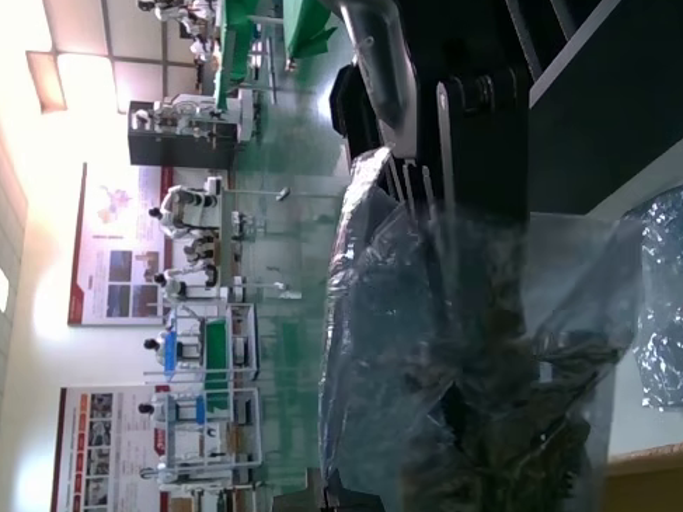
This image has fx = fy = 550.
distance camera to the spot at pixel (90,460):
6.7 meters
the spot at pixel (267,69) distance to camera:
6.4 meters
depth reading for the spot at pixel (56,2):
7.0 meters
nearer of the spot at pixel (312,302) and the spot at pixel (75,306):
the spot at pixel (312,302)
